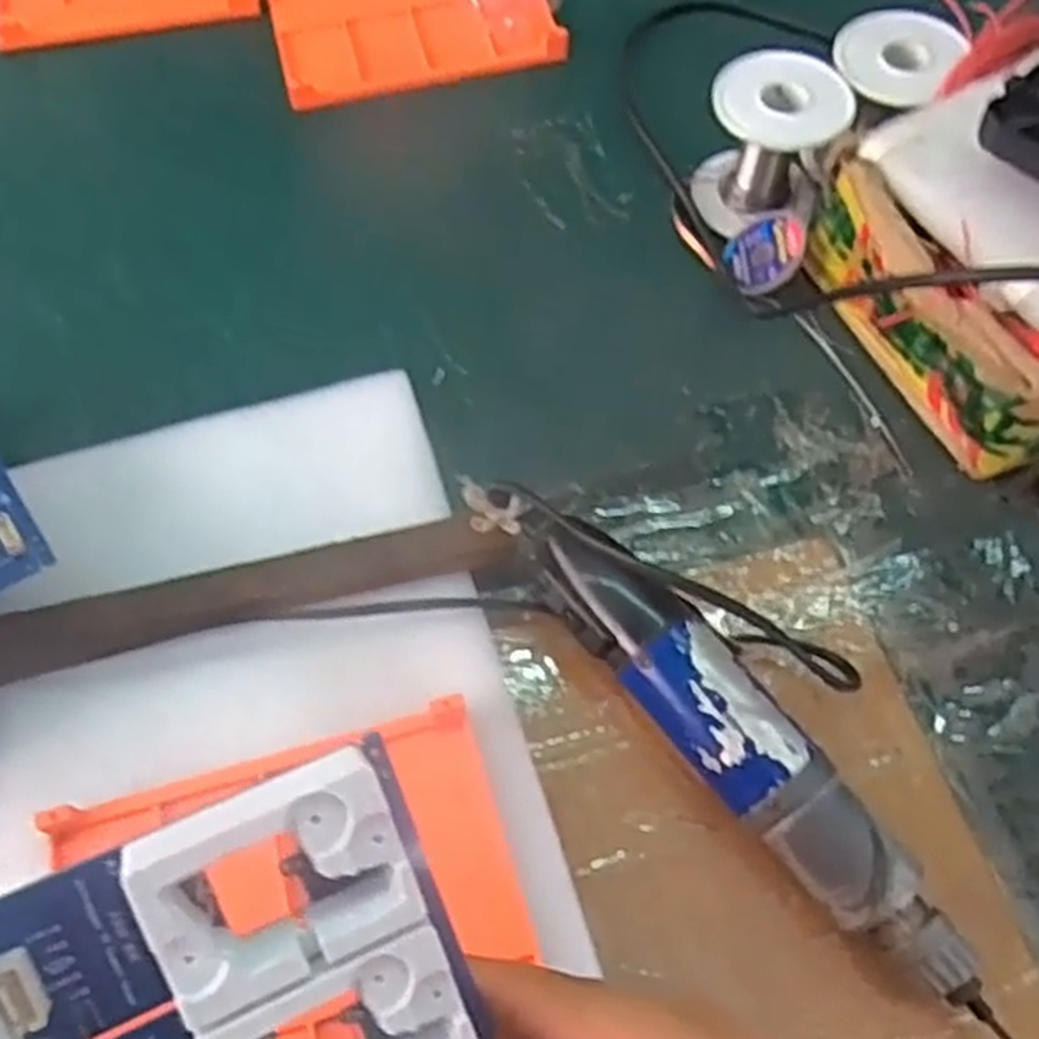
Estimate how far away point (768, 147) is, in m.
0.482
